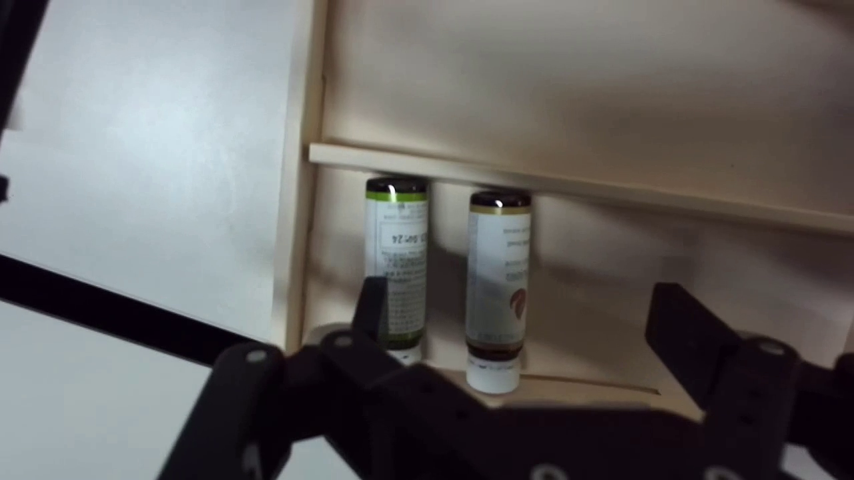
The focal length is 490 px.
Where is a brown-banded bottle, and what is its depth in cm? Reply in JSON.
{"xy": [496, 273], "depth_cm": 18.5}
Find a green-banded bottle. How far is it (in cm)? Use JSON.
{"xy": [405, 233], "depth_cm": 18.1}
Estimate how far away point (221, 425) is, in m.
0.087
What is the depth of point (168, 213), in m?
0.199
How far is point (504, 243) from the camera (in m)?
0.182
